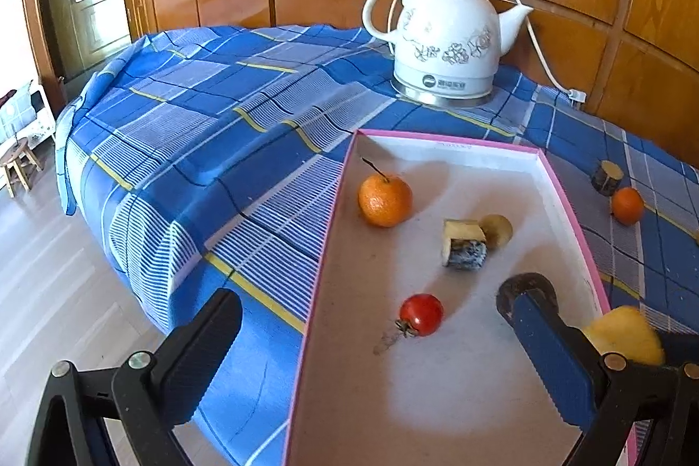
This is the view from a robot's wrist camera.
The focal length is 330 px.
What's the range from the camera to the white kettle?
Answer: 14 inches.
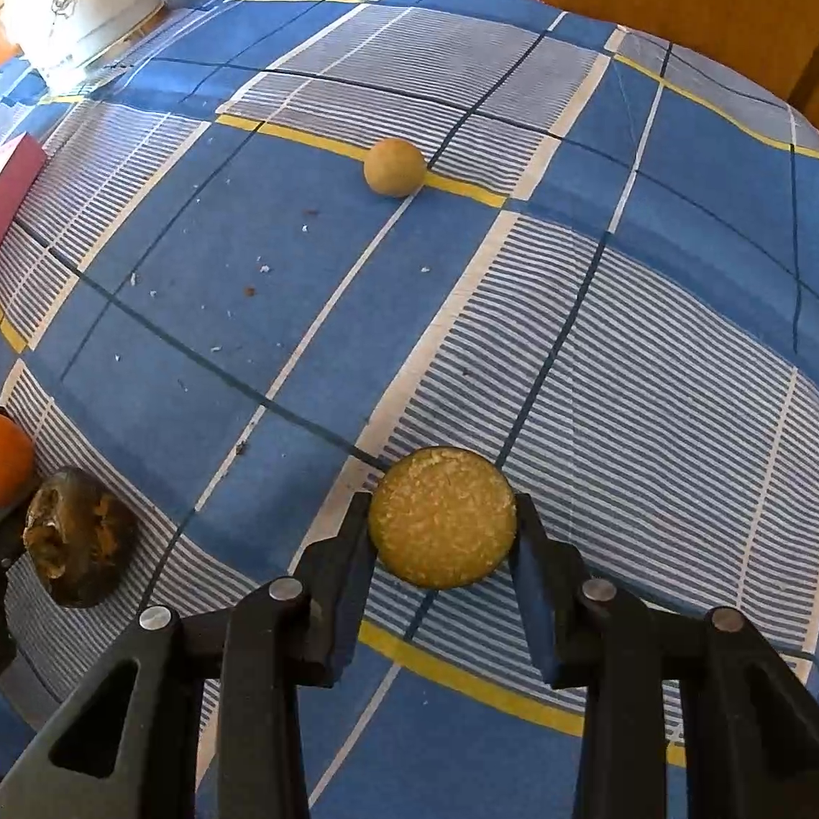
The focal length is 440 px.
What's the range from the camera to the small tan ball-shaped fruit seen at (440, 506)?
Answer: 4 inches.
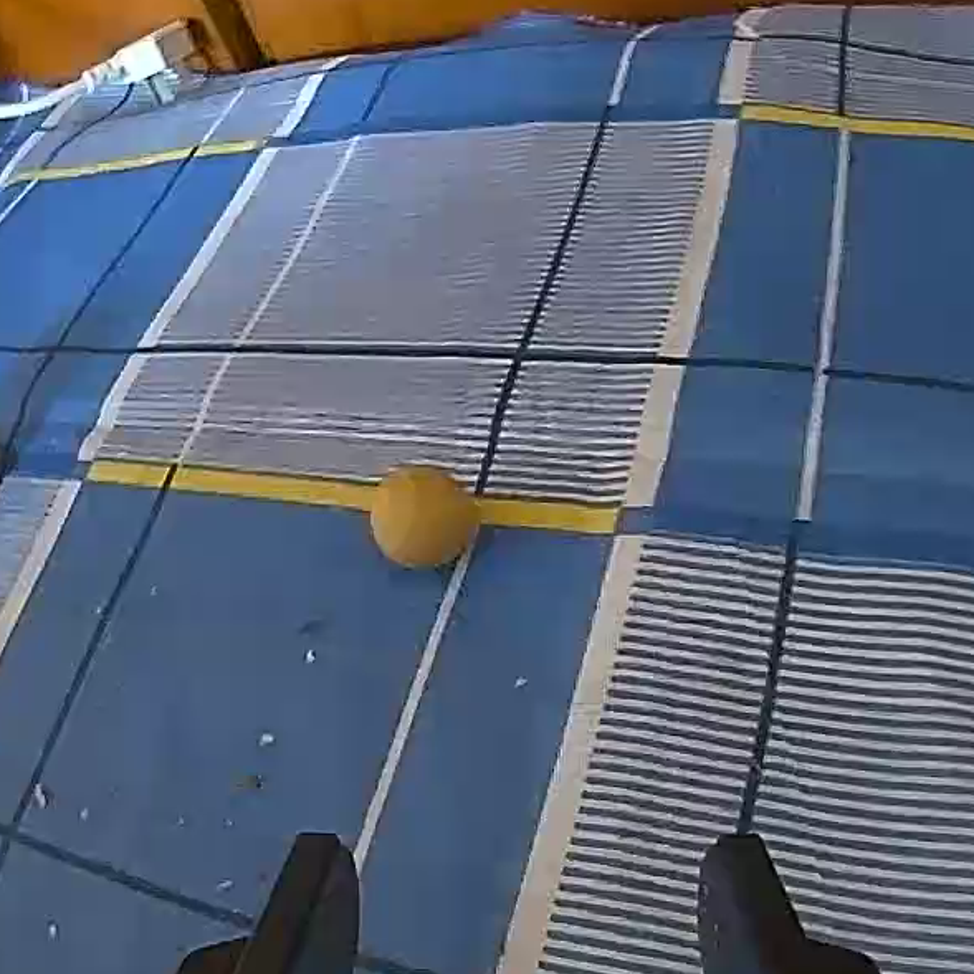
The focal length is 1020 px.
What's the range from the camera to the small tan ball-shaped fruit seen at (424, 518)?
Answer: 9 inches.
